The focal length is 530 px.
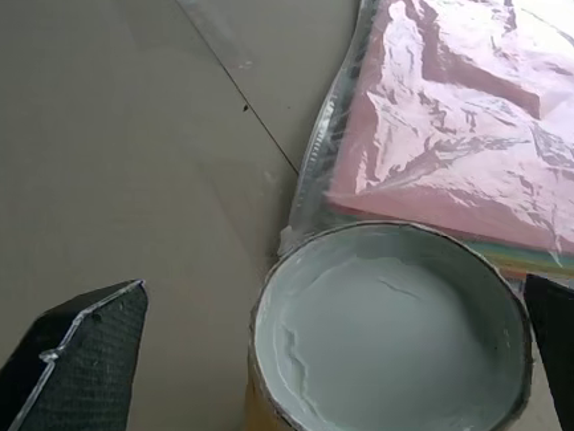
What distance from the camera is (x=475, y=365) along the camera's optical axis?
0.303ft

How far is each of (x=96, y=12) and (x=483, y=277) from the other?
0.312 m

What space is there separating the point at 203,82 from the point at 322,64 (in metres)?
0.066

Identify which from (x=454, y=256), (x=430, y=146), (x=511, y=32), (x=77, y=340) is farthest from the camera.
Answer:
(x=511, y=32)

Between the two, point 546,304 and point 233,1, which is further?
point 233,1

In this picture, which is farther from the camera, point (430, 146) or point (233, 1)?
point (233, 1)

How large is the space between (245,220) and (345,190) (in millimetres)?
44

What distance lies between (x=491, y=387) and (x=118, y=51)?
0.910 ft

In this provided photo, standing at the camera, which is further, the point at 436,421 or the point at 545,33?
the point at 545,33

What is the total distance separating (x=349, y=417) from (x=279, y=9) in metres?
0.296

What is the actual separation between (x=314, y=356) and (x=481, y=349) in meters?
0.031

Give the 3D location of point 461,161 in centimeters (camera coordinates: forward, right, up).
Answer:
(21.2, 7.1, 2.2)

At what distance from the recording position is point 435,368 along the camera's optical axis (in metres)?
0.092

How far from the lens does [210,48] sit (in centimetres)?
30.2

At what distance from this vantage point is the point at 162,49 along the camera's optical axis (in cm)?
30.1

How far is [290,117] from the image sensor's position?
0.849ft

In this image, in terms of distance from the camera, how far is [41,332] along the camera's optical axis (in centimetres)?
7.2

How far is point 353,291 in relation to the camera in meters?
0.102

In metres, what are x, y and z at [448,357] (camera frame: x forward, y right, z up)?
(0.093, 0.029, -0.026)

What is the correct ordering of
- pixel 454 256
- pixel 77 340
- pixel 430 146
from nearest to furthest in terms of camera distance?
pixel 77 340
pixel 454 256
pixel 430 146

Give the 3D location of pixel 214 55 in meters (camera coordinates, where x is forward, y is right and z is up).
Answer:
(0.296, -0.041, 0.090)

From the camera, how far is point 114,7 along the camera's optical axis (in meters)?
0.337

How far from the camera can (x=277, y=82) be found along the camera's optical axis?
0.279 metres
